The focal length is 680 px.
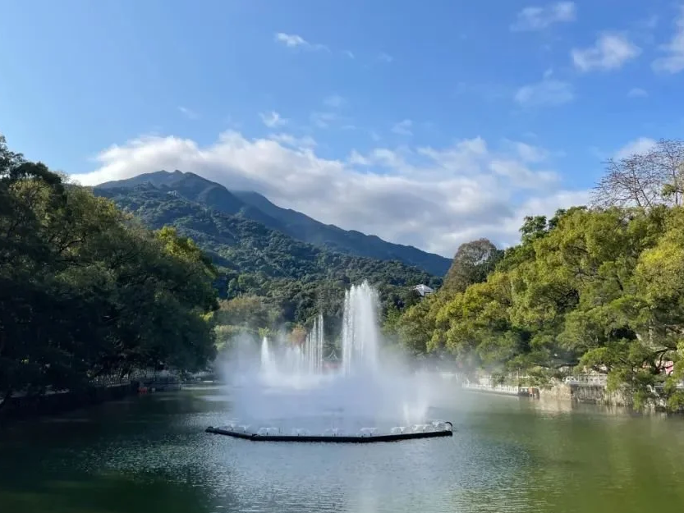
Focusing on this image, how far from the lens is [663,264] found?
23.5 m

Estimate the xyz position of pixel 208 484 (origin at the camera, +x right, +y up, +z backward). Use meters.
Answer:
(-3.21, -5.50, -16.38)

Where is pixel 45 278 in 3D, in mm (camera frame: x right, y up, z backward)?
(-13484, -1008, -30516)

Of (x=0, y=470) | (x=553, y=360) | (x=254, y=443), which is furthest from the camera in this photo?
(x=553, y=360)

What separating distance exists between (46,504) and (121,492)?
5.58ft

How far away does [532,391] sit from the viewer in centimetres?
4936

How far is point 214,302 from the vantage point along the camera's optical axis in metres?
58.8

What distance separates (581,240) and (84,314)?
2673 centimetres

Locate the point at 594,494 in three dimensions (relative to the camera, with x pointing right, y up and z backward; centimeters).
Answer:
(565, -532, -1537)

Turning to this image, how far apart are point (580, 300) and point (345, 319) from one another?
113 ft

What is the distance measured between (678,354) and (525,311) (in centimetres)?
1825

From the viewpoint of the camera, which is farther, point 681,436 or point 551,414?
point 551,414

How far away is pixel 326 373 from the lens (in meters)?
75.4

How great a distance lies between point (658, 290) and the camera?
2436 cm

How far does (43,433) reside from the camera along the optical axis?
88.0 feet

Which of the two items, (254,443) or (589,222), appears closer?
(254,443)

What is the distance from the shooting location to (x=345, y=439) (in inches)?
922

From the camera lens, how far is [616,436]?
25023 millimetres

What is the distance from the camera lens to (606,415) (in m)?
32.7

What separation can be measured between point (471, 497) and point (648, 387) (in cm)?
1809

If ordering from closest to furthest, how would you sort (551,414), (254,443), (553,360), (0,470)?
(0,470) → (254,443) → (551,414) → (553,360)

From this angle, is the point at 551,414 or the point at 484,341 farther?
the point at 484,341

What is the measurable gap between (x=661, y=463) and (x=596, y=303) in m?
15.3
